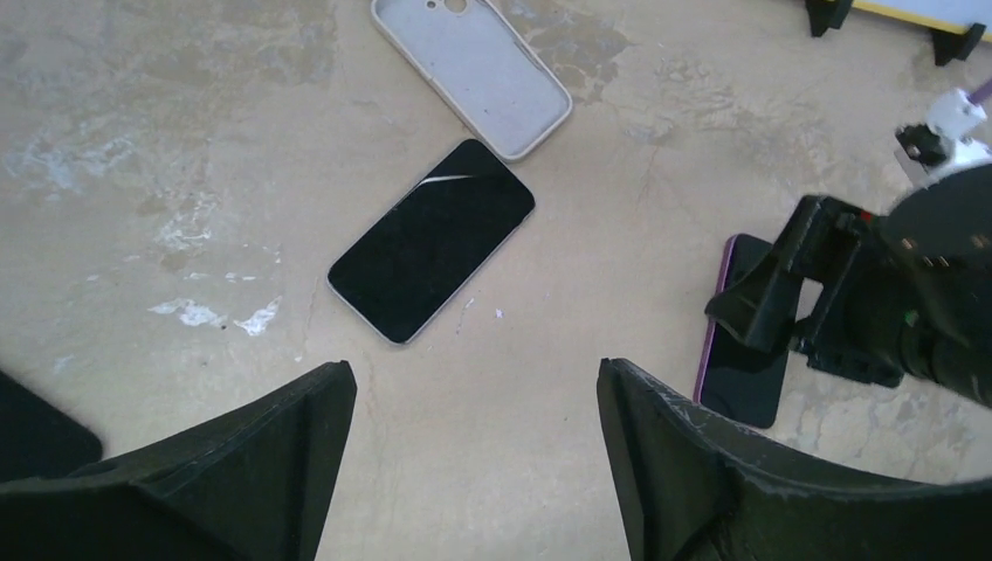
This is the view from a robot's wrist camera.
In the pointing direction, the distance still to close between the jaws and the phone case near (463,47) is 0.29 m.
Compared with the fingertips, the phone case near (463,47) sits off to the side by 0.02 m to the left.
